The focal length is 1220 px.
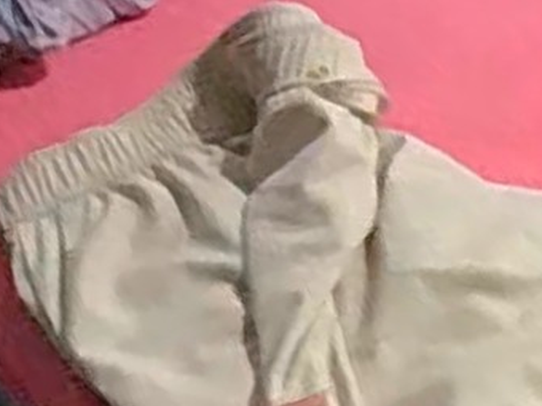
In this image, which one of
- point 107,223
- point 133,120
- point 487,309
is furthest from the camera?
point 133,120

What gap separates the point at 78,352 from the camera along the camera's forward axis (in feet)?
2.149

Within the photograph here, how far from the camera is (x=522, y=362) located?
0.590 meters

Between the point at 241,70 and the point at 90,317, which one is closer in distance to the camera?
the point at 90,317

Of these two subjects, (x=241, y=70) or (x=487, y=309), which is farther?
(x=241, y=70)

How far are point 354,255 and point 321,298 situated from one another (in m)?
0.032

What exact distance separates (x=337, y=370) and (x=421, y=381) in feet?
0.139

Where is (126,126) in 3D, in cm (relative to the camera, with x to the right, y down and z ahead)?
(-9.4, -5.0, 79.6)

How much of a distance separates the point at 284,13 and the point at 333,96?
0.065 metres

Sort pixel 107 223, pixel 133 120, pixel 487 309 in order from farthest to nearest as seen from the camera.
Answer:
pixel 133 120 → pixel 107 223 → pixel 487 309

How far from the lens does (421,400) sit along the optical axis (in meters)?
0.594

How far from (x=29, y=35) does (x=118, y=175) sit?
0.540 feet

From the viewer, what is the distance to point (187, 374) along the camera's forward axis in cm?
65.2

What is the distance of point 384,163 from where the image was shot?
727mm

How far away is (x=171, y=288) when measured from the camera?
0.687m

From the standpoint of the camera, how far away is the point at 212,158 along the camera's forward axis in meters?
0.768

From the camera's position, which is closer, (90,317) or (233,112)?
(90,317)

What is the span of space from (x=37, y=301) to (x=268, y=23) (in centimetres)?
21.8

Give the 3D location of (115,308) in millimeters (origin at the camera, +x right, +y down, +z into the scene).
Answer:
(-87, 59, 680)

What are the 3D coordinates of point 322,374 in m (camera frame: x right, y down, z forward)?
(0.025, 0.085, 0.600)

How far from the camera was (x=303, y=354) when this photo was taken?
615 millimetres

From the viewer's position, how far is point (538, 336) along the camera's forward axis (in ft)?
1.972
